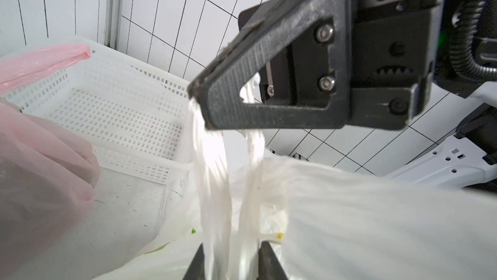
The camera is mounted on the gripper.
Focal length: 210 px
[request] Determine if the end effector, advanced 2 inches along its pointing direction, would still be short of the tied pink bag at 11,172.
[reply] Yes
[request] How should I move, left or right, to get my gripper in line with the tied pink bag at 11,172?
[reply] left
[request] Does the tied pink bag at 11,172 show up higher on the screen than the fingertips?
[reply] Yes
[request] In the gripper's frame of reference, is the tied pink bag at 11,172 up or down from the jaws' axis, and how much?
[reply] 1.7 inches down
